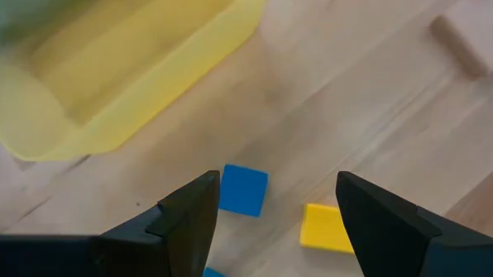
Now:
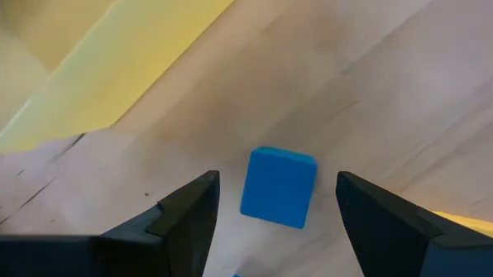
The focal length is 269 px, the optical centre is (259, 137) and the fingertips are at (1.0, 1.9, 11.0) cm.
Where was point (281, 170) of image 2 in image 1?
[243, 178]
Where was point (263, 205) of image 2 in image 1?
[231, 203]
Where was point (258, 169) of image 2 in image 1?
[229, 178]
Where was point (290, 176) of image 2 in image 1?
[250, 182]
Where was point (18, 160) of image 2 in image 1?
[23, 179]
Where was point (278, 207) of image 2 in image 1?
[242, 204]
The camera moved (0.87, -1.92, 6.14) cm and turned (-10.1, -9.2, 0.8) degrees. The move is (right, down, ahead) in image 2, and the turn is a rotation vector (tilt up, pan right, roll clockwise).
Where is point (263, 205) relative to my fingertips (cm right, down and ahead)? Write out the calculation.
In image 1: (231, 203)
Lens distortion: small
With the camera's turn undone = (231, 203) rotated by (10.1, 9.2, -0.8) degrees = (275, 154)
Disparity in y = 154 - 205 = -51 px
Pixels from centre = 154 - 137 = 17 px
Depth = (focal length · move down - pixels from centre · move ahead) / disparity = (269 · (-1.92) - 17 · 6.14) / (-51) = (-516.48 - 104.38) / (-51) = -620.86 / (-51) = 12.2 cm
Right of the camera = (x - centre x) · depth / focal length = (263 - 259) · 12.2 / 269 = 0.2 cm
Down from the camera = (y - centre y) · depth / focal length = (205 - 137) · 12.2 / 269 = 3.1 cm
From the fingertips = (right, down, depth) - fingertips = (0.2, 3.1, 12.2) - (1.0, 1.9, 11.0) = (-0.8, 1.2, 1.2) cm
Is that point where the fingertips would close? maybe
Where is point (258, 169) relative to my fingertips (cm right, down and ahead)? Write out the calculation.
In image 1: (229, 178)
Lens distortion: small
With the camera's turn undone = (229, 178) rotated by (10.1, 9.2, -0.8) degrees = (273, 130)
Disparity in y = 130 - 169 = -39 px
Pixels from centre = 130 - 137 = -7 px
Depth = (focal length · move down - pixels from centre · move ahead) / disparity = (269 · (-1.92) - (-7) · 6.14) / (-39) = (-516.48 - (-42.98)) / (-39) = -473.5 / (-39) = 12.1 cm
Right of the camera = (x - centre x) · depth / focal length = (258 - 259) · 12.1 / 269 = 0.0 cm
Down from the camera = (y - centre y) · depth / focal length = (169 - 137) · 12.1 / 269 = 1.4 cm
From the fingertips = (right, down, depth) - fingertips = (0.0, 1.4, 12.1) - (1.0, 1.9, 11.0) = (-1.0, -0.5, 1.1) cm
Is that point where the fingertips would close? maybe
